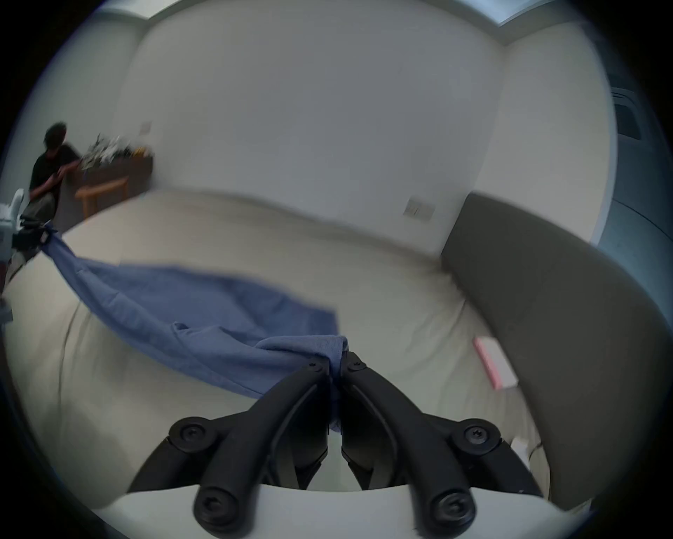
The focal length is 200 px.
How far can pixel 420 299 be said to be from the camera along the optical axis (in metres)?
0.71

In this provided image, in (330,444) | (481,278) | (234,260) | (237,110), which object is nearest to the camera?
(330,444)

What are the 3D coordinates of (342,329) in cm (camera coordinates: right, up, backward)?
(1.6, -14.5, -47.3)

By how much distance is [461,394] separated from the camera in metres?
0.36

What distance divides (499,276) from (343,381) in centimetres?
88.1

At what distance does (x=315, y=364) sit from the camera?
3.73 inches

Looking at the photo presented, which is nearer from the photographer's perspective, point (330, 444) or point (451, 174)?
point (330, 444)

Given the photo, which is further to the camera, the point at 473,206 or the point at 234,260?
the point at 473,206

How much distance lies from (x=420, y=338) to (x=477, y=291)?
49.0 centimetres

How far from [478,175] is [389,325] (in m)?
1.12

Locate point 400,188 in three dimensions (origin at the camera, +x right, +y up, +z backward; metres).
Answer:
(0.369, 0.472, -1.052)

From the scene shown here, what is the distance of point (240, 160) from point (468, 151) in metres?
1.39

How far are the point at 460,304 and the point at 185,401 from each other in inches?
38.25

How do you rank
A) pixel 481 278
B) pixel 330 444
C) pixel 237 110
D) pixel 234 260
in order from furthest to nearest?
pixel 237 110 > pixel 481 278 > pixel 234 260 > pixel 330 444

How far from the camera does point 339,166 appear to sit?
1021 millimetres

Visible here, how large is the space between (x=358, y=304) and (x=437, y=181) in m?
0.92

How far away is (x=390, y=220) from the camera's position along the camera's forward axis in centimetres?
115.3

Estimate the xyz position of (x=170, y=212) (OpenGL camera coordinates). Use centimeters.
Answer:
(-81.7, 28.1, -72.8)

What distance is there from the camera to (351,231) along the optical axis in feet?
3.73

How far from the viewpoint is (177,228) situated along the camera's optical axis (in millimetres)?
639

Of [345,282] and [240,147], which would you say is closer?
[345,282]

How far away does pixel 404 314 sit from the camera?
59.5 centimetres

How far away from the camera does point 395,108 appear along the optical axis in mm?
828
